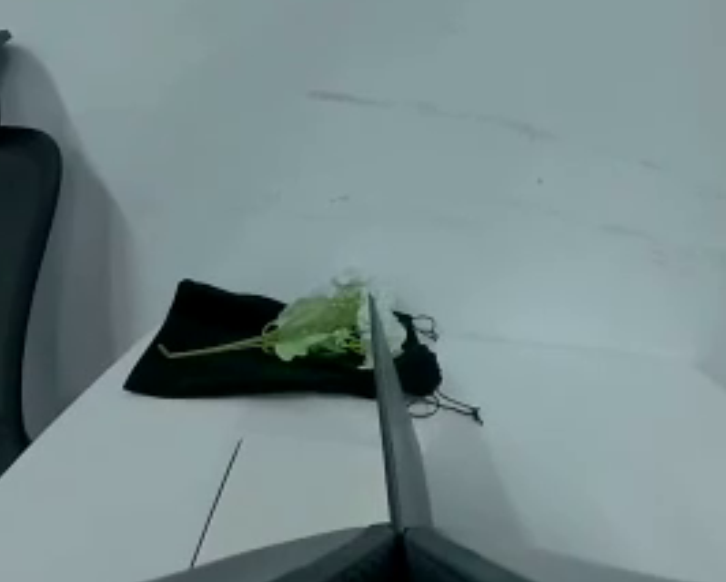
What's the camera depth reading for the spot at (702,381)?
Answer: about 23 inches
Is the black cloth seen at (203,375) less than 8 inches away from where the picture was taken?
Answer: no
